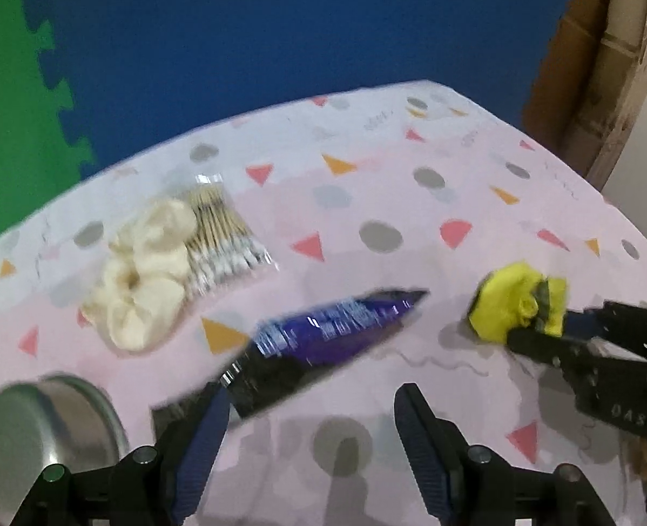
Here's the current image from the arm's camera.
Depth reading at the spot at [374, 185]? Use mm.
291
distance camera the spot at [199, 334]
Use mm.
189
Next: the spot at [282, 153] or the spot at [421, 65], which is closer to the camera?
spot at [282, 153]
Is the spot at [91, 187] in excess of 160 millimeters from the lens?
yes
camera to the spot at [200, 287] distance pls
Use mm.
203
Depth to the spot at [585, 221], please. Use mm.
297
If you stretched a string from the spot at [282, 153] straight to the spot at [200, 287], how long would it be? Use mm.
174
